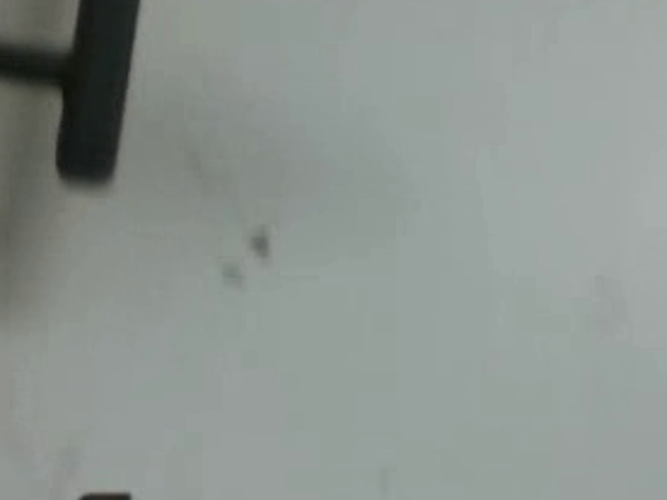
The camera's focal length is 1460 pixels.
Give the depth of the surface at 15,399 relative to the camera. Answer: ~38.9 cm
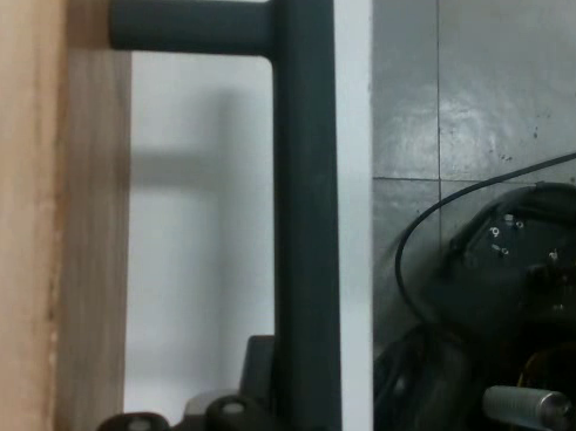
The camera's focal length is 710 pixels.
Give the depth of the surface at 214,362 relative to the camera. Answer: ~25.3 cm
